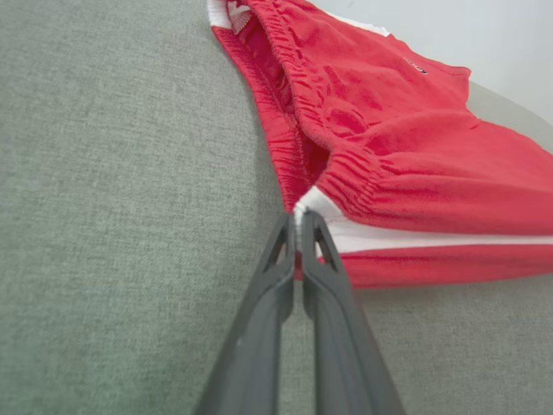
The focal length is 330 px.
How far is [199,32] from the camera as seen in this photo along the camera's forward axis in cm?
19.7

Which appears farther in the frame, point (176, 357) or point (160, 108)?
point (160, 108)

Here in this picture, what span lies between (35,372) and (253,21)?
0.196 meters

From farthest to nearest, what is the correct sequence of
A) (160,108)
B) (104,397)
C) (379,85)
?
(379,85), (160,108), (104,397)

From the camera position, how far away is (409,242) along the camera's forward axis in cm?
14.4

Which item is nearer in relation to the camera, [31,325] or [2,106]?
[31,325]

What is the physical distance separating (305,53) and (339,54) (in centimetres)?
3.1

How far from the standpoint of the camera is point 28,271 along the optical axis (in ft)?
0.317

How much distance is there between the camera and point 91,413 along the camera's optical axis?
86 mm

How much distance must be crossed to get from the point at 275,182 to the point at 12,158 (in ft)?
0.321

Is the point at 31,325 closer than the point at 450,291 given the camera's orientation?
Yes

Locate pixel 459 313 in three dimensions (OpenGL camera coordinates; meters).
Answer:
(0.088, -0.051, -0.156)

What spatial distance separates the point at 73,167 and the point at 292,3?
0.167 meters

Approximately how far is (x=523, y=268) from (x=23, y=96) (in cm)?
24.5

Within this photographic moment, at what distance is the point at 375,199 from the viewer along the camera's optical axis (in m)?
0.138

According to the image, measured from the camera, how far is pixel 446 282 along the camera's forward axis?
0.494ft

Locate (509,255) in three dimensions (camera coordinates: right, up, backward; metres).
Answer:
(0.116, -0.024, -0.157)

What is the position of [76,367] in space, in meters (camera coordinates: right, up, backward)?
(-0.053, -0.043, -0.089)

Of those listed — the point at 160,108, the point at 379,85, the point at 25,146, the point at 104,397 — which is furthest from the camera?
the point at 379,85

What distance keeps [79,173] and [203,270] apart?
0.056 metres

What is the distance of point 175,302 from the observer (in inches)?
4.23

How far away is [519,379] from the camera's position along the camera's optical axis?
0.150m

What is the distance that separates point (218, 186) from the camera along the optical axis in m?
0.138
